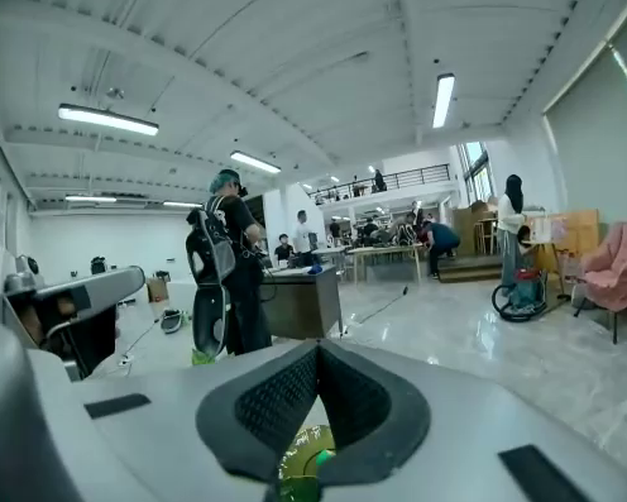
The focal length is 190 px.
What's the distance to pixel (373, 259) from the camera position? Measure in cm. I'd estimate 426.5cm.
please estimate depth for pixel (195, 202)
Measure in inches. Estimated at 198.9in.
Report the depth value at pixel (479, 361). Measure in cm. Roughly 104.5cm.
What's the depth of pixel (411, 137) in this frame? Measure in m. I'd say 3.305m.
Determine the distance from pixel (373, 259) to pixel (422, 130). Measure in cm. About 289.1cm apart.
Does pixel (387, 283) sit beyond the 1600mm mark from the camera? Yes
